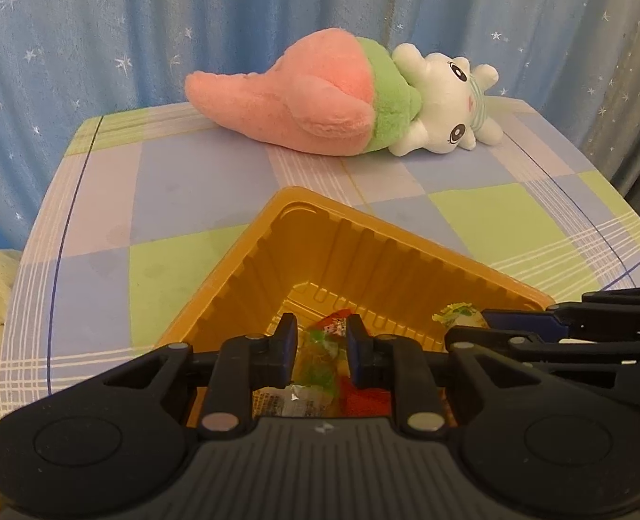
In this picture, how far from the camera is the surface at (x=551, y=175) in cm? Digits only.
40.7
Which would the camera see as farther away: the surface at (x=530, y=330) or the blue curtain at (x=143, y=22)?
blue curtain at (x=143, y=22)
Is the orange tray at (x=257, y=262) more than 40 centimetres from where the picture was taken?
no
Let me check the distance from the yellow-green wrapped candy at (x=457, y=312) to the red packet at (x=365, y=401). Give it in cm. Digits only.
7.3
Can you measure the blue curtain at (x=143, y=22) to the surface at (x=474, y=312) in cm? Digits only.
52.2
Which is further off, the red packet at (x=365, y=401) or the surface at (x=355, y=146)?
surface at (x=355, y=146)
